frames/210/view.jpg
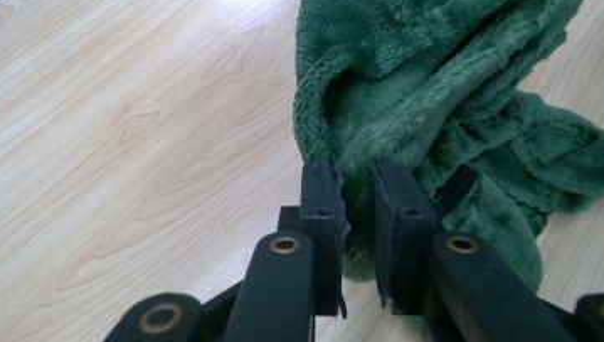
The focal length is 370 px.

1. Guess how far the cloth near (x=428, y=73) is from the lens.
Roughly 9.8cm.
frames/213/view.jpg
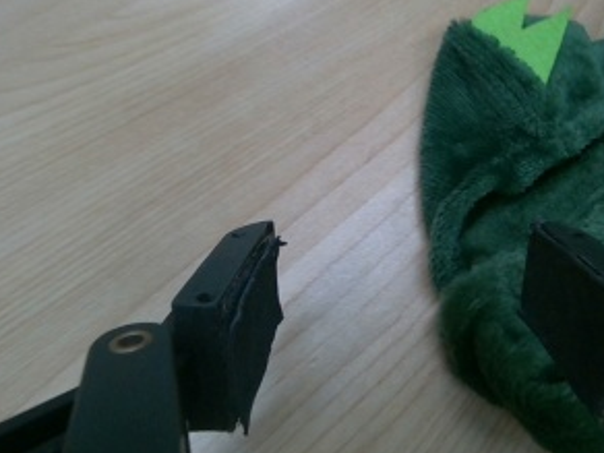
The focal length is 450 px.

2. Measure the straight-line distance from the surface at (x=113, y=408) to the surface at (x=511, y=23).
Roughly 16.2cm.
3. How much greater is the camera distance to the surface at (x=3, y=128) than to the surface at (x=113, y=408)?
Roughly 10.7cm.
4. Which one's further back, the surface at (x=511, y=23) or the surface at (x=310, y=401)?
The surface at (x=511, y=23).
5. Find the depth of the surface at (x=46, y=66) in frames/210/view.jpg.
Roughly 27.1cm.
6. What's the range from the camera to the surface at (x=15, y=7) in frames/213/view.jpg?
Roughly 18.6cm.
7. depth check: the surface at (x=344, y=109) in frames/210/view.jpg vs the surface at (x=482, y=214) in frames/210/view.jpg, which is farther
The surface at (x=482, y=214) in frames/210/view.jpg.
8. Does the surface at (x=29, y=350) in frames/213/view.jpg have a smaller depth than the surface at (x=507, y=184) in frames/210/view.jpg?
Yes.
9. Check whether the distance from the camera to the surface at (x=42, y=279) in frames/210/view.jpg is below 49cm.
Yes.
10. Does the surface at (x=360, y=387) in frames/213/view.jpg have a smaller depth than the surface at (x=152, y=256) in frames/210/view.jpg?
Yes.
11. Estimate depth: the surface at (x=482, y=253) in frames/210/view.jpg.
Roughly 6.6cm.
